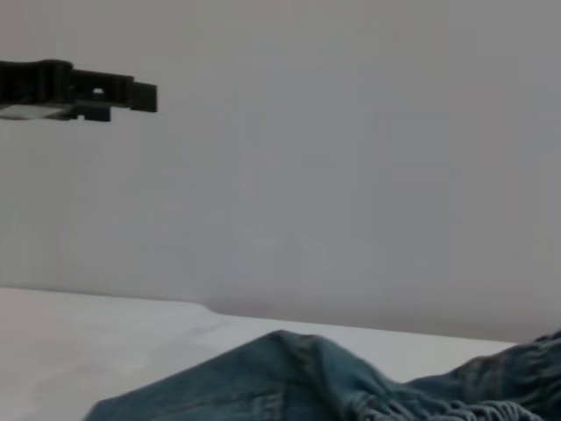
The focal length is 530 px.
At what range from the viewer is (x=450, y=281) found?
458 mm

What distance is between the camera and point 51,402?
0.396 metres

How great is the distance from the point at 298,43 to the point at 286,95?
0.047 meters

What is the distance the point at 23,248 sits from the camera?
2.271ft

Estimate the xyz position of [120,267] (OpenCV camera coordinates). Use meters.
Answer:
(-0.196, 0.066, 0.630)

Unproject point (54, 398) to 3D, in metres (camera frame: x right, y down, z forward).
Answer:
(-0.173, 0.140, 0.400)

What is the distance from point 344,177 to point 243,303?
7.06 inches

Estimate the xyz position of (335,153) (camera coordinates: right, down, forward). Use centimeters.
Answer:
(4.4, -5.3, 48.1)

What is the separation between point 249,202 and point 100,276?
0.775 ft

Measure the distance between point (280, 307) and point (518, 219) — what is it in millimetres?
240

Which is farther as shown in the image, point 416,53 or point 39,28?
point 39,28

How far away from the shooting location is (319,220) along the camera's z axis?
50.2cm

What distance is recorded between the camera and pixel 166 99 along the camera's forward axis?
0.551 meters

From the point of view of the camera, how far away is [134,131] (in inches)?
22.74

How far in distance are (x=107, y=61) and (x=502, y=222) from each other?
428 millimetres

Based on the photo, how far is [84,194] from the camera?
2.061 feet

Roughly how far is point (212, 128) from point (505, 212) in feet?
0.932

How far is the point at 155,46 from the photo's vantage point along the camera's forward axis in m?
0.545

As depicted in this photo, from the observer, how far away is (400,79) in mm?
442
